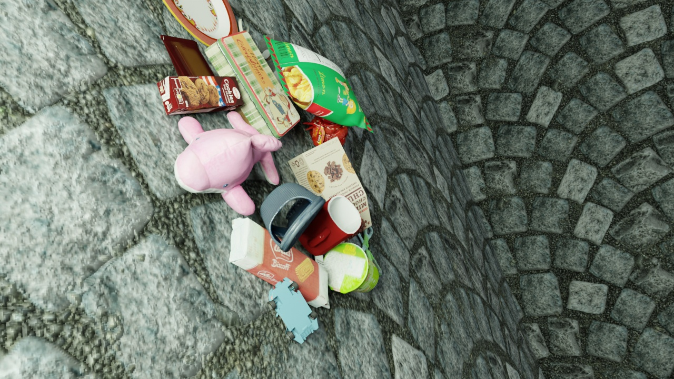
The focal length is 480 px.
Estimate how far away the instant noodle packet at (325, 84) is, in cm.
106.3
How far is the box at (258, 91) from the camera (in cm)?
91.0
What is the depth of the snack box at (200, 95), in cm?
78.9
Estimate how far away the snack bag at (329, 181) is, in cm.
102.3
